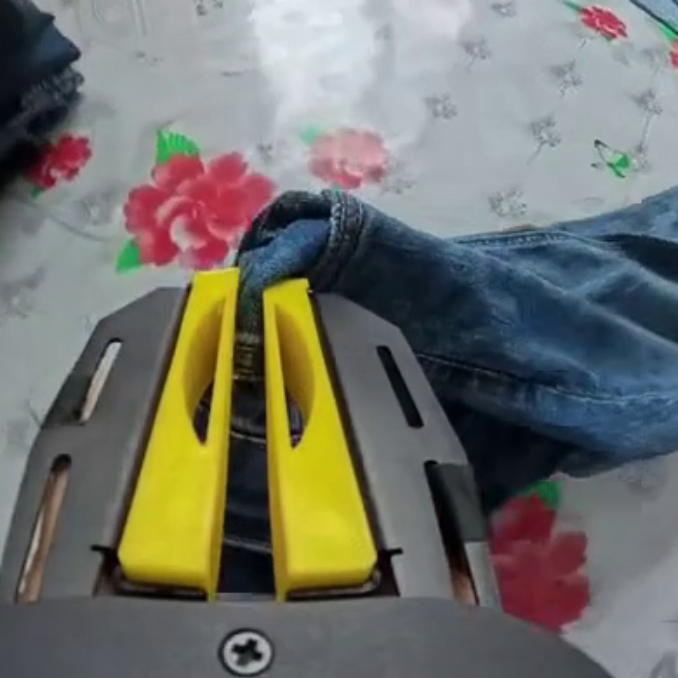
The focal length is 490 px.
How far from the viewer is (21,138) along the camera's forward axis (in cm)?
42.8

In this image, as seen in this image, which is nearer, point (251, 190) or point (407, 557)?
point (407, 557)

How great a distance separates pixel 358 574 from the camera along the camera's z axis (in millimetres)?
68

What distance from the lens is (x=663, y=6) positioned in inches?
23.19

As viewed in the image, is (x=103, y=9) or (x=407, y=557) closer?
(x=407, y=557)

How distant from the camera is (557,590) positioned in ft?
1.131

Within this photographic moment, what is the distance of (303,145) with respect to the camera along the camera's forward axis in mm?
463

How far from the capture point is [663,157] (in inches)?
19.07

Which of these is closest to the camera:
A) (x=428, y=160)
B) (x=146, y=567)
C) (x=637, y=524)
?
(x=146, y=567)

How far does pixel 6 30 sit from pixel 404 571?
0.490 meters

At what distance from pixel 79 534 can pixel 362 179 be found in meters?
0.434

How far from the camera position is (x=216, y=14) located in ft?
1.732

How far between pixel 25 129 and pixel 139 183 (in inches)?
6.33

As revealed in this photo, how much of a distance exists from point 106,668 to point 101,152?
52.2 centimetres

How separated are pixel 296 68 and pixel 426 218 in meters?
0.238

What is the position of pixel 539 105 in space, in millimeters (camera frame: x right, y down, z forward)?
(237, -255, 497)

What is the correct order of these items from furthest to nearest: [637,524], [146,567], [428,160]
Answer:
[428,160] > [637,524] > [146,567]

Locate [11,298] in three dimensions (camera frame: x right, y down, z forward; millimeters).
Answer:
(-311, -32, 398)

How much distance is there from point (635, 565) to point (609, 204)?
339mm

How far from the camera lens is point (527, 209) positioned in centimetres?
45.0

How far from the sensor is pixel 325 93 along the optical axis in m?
0.487

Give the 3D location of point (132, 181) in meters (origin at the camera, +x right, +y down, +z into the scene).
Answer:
(-0.205, -0.156, 0.443)

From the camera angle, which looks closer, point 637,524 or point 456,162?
point 637,524
